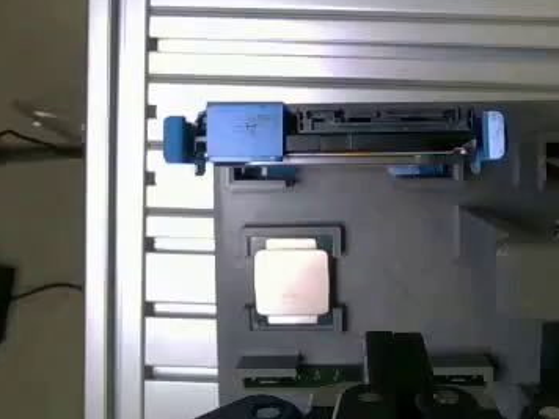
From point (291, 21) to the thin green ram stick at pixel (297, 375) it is 207 mm.
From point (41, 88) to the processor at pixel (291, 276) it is 1091 mm.
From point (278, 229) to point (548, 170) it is 152 mm.
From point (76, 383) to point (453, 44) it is 1183 mm.
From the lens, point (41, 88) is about 1289 mm away.
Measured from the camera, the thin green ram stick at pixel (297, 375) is 358 mm away.
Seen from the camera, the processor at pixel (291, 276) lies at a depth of 355 mm.
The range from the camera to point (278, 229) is 356 mm.
